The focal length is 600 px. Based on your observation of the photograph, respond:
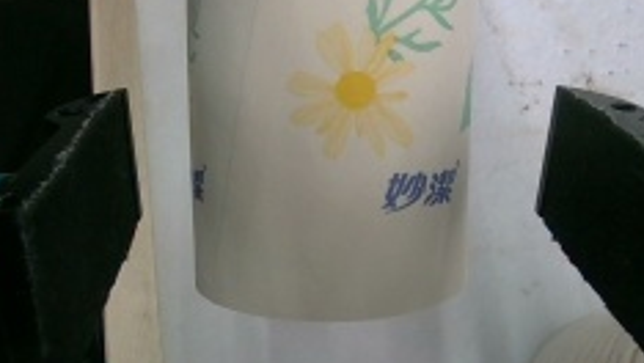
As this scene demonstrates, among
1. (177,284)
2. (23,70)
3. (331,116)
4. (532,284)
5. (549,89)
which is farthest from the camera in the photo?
(23,70)

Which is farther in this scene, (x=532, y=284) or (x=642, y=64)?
(x=642, y=64)

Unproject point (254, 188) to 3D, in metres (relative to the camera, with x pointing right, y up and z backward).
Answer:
(-0.011, -0.001, -0.093)

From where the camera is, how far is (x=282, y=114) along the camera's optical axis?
89mm

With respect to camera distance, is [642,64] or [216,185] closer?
[216,185]

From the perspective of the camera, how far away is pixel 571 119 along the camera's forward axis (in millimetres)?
87

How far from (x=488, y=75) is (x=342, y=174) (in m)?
0.164

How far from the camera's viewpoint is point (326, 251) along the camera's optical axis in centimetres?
9.2

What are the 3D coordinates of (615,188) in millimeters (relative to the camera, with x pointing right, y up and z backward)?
(37, -1, -77)

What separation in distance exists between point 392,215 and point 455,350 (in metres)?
0.118

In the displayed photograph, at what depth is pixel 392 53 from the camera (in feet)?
0.287

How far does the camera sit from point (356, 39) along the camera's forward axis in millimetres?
86

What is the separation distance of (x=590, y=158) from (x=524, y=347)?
13.4 cm

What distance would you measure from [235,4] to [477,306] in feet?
0.481

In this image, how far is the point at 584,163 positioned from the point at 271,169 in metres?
0.044

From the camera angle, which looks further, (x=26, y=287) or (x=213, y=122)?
(x=213, y=122)

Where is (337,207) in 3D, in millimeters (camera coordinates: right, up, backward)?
(2, -4, -91)

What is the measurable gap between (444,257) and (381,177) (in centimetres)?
1.9

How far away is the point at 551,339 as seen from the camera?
198mm

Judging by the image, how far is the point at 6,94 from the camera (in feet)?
1.002

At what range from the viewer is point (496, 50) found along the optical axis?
24.1 cm

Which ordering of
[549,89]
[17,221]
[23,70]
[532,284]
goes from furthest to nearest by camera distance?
1. [23,70]
2. [549,89]
3. [532,284]
4. [17,221]

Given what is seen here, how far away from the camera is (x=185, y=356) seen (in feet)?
0.592
